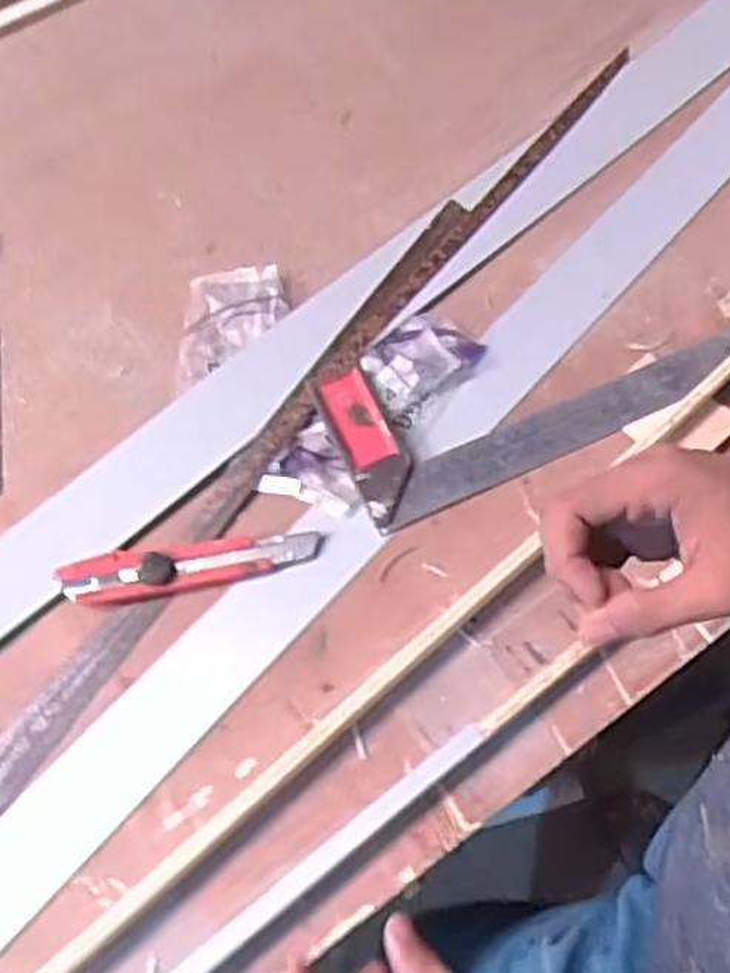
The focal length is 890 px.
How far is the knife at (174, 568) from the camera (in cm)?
58.1
